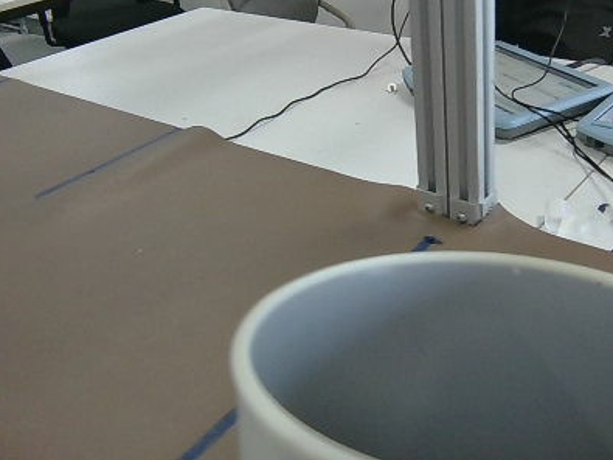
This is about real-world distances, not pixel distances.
I'm wondering how far pixel (10, 196) is from pixel (506, 83). -> About 0.704 m
Between pixel (272, 274) and pixel (79, 435), how far is it? -> About 0.190 m
Seen from the camera, which is farther off, pixel (607, 233) or pixel (79, 435)? -> Pixel (607, 233)
How far away from the viewer does pixel (216, 126) sit? -> About 1.144 m
Need depth of pixel (506, 83) from the camera. -> About 1.070 m
Seen from the camera, which is farther off, pixel (272, 274) or pixel (604, 353)? -> Pixel (272, 274)
Checking: how far is pixel (607, 233) from pixel (216, 126)? -> About 0.633 m
